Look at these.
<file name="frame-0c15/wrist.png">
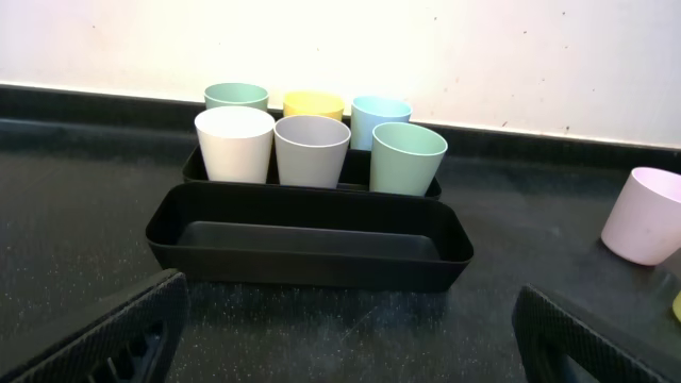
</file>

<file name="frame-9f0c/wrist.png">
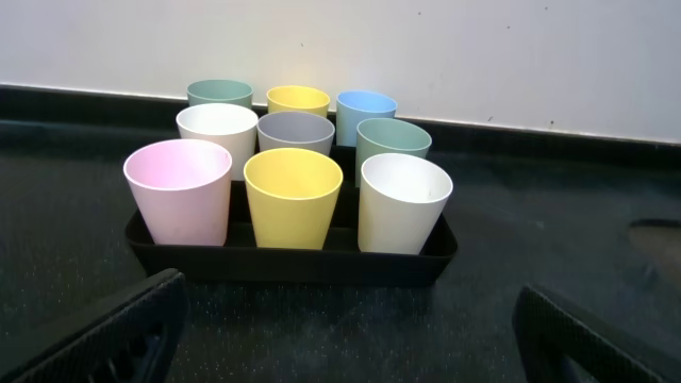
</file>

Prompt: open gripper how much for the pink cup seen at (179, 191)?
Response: 6.7 cm

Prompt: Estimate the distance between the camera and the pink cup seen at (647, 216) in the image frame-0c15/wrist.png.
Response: 33.6 cm

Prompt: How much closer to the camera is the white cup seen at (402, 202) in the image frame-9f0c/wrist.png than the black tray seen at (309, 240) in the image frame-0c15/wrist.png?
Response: 9.1 cm

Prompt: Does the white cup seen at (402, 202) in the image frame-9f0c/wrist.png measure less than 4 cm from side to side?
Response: nope

